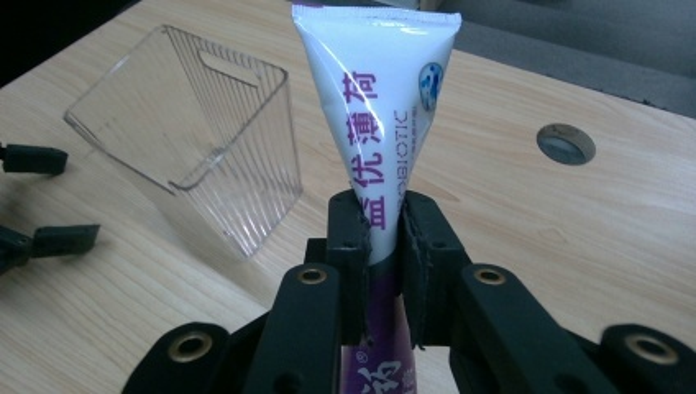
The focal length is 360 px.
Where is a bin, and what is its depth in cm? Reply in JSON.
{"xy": [187, 133], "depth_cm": 29.2}
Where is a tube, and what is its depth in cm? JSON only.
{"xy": [378, 107], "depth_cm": 8.1}
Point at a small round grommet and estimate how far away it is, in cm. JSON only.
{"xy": [565, 143], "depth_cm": 32.9}
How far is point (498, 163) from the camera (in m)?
0.31
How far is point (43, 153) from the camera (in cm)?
30.3
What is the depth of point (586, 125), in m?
0.33
